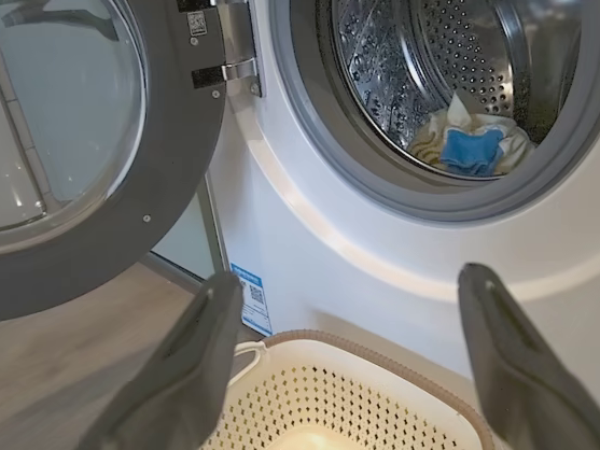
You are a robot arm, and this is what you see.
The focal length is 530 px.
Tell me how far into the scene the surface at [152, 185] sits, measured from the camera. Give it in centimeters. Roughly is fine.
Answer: I'd estimate 54 cm.
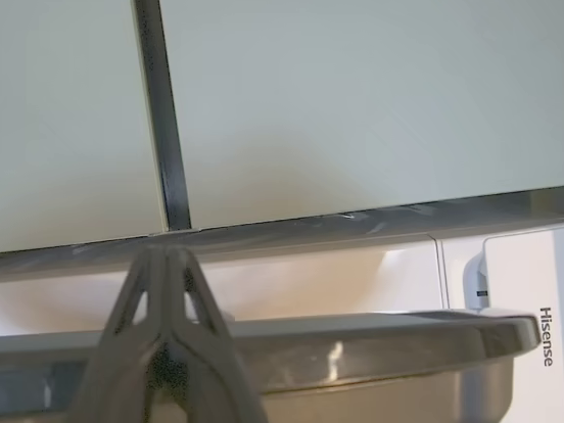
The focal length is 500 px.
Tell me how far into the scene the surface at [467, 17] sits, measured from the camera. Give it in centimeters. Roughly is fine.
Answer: I'd estimate 47 cm.
